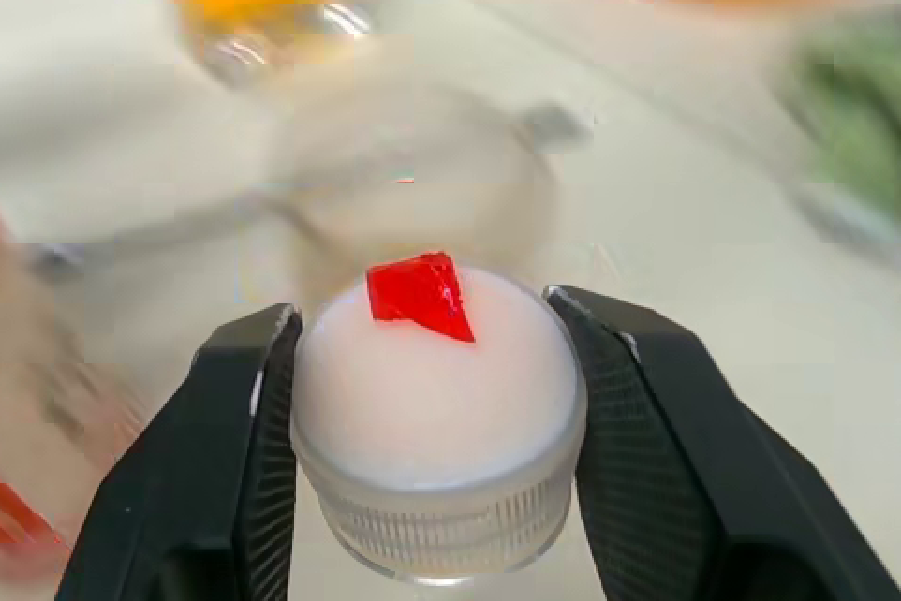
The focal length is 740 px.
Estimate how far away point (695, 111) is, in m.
0.340
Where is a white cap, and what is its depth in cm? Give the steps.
Position in the image: (435, 440)
Endpoints: (294, 449), (585, 406)
Span in the image = sqrt((585 - 294)**2 + (449 - 406)**2) = 294 px
True span ~ 3.3 cm
Distance = focal length * true span / span in the image = 740 * 3.3 / 294 = 8.3 cm
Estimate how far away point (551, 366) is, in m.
0.083
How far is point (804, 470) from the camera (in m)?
0.061
